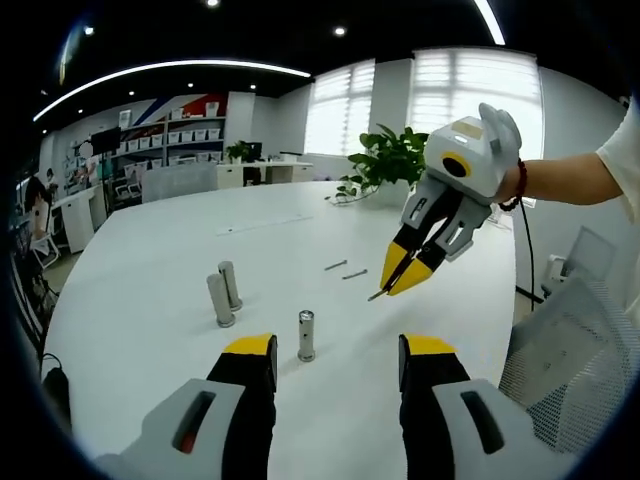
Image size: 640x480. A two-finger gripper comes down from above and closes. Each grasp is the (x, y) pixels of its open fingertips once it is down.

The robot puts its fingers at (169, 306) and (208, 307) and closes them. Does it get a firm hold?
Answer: No

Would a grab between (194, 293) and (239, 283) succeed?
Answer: No

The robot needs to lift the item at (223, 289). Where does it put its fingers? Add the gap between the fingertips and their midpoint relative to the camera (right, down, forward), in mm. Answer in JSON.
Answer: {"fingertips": [[195, 305], [244, 293]], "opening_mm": 62, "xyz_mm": [-131, 64, 212]}

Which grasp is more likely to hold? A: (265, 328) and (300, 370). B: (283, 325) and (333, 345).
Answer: B

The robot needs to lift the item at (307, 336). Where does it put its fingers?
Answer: [[292, 329], [322, 343]]

